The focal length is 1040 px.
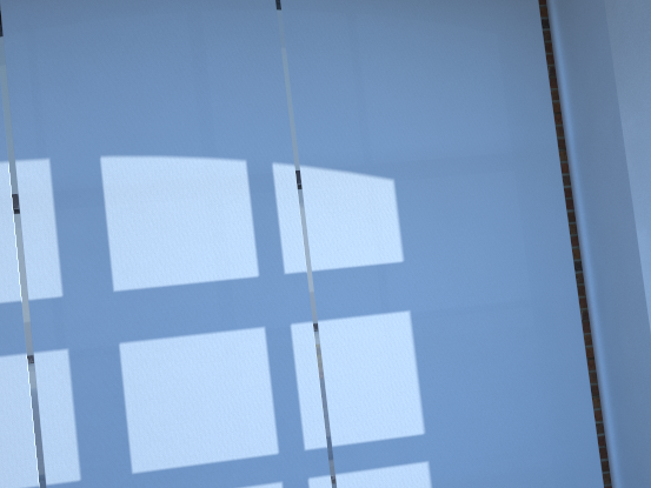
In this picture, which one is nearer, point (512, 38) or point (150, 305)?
point (150, 305)

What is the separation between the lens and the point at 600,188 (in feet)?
16.5

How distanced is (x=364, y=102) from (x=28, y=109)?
1.62m

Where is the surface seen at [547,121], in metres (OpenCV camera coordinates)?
(1.16, -0.64, 5.42)

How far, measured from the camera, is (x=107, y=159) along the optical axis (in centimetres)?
521

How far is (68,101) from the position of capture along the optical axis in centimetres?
524

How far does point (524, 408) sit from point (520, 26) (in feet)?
6.57

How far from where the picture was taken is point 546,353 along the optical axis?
206 inches

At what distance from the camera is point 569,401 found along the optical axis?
521cm

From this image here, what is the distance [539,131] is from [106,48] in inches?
87.0

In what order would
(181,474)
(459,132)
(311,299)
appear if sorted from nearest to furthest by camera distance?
1. (181,474)
2. (459,132)
3. (311,299)

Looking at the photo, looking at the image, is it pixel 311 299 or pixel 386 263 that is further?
pixel 311 299

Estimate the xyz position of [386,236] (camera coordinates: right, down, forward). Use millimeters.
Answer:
(310, -35, 5261)

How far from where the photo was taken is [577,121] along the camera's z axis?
5.27 meters

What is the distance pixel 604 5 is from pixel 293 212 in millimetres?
1788

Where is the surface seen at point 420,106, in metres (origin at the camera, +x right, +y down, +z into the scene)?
(0.49, -0.71, 5.37)

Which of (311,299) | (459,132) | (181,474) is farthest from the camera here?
(311,299)

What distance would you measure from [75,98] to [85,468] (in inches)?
70.0

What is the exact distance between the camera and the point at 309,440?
508 cm

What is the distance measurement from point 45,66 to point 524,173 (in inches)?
95.4

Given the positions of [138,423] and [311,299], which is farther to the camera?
[311,299]

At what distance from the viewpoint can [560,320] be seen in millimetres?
5267

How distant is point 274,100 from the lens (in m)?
5.32
